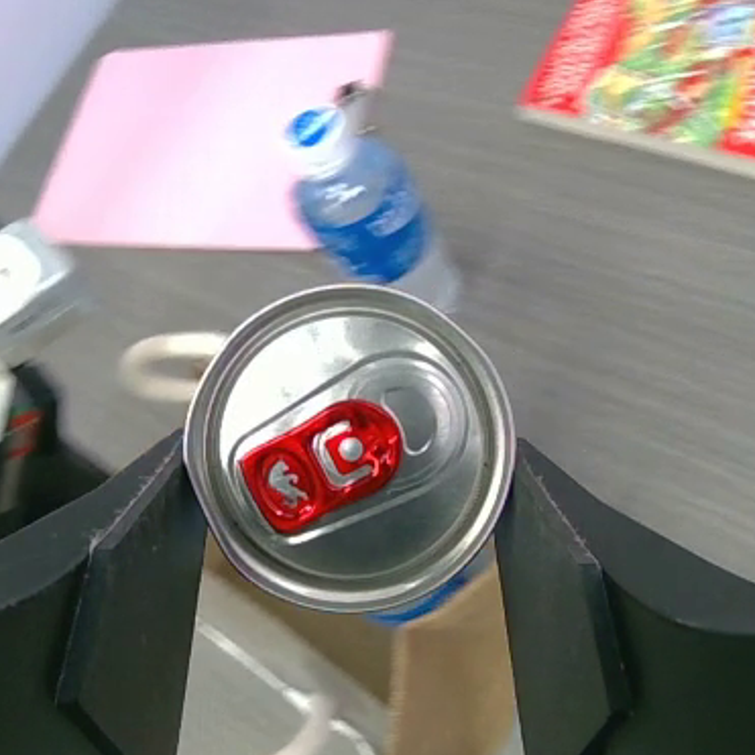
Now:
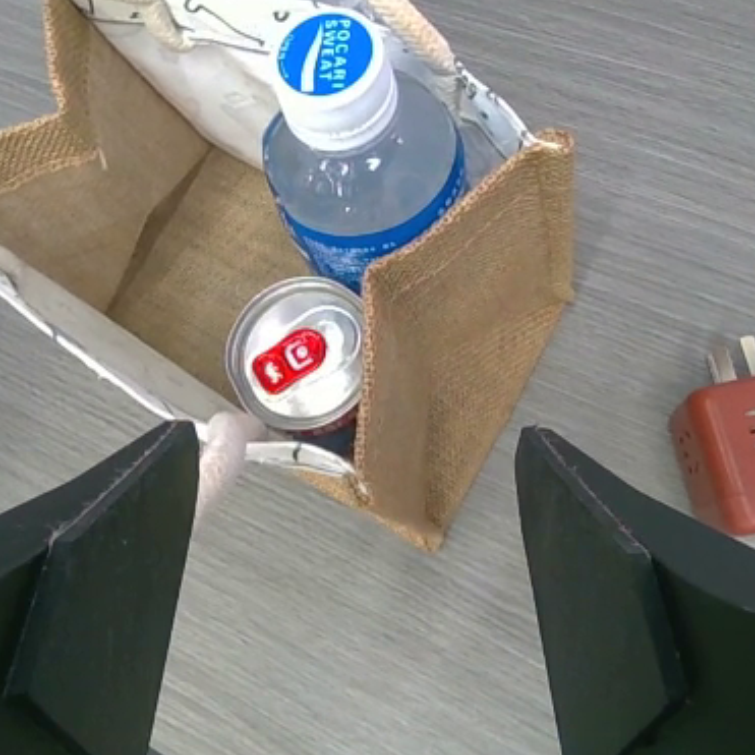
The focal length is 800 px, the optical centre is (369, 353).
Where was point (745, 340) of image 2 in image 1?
hidden
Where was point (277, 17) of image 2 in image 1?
hidden
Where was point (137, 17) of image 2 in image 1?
hidden
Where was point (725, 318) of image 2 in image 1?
hidden
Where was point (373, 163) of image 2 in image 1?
hidden
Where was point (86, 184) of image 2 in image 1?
hidden
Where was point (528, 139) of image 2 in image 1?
hidden
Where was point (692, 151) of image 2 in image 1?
[701, 450]
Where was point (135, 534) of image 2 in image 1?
on the gripper
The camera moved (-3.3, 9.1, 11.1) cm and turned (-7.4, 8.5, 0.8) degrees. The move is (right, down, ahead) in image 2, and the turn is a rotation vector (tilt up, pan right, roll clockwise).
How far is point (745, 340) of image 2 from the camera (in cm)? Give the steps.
In image 1: hidden, so can't triangulate
Estimated depth ≈ 33.1 cm
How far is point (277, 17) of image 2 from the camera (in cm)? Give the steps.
In image 1: hidden, so can't triangulate
Estimated depth ≈ 27.5 cm
